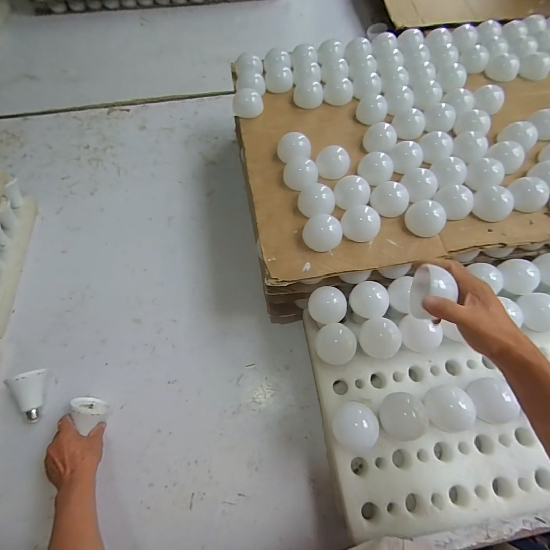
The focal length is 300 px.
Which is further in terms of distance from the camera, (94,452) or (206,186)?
(206,186)

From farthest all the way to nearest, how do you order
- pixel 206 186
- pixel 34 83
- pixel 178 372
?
pixel 34 83
pixel 206 186
pixel 178 372

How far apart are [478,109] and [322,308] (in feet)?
1.80

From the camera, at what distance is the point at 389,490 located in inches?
18.42

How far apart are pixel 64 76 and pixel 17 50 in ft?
1.01

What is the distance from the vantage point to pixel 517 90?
69.2 cm

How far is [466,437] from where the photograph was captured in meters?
0.49

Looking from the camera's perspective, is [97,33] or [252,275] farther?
[97,33]

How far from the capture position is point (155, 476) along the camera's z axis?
534 mm

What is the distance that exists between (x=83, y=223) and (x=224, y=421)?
0.60 m

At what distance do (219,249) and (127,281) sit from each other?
8.79 inches

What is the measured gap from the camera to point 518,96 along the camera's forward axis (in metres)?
0.69

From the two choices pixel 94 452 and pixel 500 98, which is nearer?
pixel 94 452

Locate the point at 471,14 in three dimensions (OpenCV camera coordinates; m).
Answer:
(0.673, -0.893, 1.027)

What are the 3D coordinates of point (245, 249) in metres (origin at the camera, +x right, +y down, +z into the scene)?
(-0.070, -0.061, 0.715)

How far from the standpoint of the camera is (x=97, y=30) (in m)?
1.21

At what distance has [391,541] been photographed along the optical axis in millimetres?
363

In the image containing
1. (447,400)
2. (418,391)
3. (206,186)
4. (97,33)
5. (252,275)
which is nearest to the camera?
(447,400)

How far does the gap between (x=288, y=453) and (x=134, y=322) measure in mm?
410

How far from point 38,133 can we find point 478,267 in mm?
1224

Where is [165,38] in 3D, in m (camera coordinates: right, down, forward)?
(-0.423, -0.910, 1.156)

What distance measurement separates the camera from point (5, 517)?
1.697 feet

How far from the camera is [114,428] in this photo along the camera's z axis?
56.4 cm
